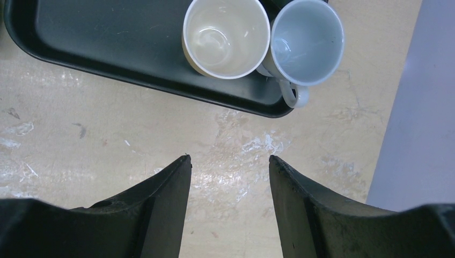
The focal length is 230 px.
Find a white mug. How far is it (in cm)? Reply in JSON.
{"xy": [226, 25], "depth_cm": 27.9}
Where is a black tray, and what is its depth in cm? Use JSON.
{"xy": [112, 38], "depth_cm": 27.4}
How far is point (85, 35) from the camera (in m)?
0.27
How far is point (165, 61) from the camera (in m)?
0.29
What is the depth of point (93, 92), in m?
0.28
